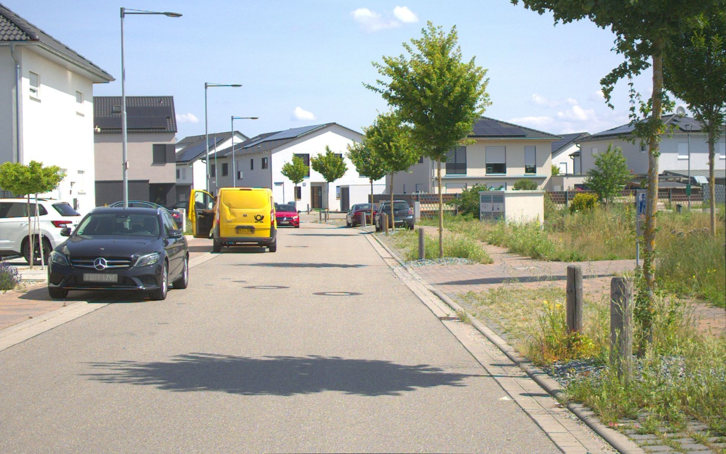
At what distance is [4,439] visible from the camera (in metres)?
8.33

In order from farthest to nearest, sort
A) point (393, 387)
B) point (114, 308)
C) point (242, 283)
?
point (242, 283) > point (114, 308) > point (393, 387)

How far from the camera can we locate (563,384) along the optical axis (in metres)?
10.8

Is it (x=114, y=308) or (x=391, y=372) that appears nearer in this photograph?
(x=391, y=372)

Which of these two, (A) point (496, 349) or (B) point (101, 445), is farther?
(A) point (496, 349)

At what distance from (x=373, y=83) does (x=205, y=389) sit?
2176 centimetres

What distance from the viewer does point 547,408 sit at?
32.0ft

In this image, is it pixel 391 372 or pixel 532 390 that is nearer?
pixel 532 390

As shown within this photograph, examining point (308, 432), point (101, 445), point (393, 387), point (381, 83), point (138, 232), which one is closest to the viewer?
point (101, 445)

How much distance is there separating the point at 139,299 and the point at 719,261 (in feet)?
29.2

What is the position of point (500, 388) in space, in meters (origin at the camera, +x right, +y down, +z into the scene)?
(1.17, 1.38, 10.83)

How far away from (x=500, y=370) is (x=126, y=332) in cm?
524

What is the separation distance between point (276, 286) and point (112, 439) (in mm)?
15596

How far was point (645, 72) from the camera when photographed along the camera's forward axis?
11.0 meters

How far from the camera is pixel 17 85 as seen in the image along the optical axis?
35.8m

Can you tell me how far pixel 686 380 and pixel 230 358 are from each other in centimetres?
504

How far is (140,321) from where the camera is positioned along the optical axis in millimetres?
16701

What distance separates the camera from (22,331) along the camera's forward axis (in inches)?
592

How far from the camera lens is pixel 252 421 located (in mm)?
9056

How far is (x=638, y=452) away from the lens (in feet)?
26.1

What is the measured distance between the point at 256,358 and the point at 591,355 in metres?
3.28

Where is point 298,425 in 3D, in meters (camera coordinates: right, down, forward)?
(-0.42, 1.38, 8.88)

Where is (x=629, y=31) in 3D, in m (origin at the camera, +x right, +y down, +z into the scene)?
(2.19, -1.54, 10.54)
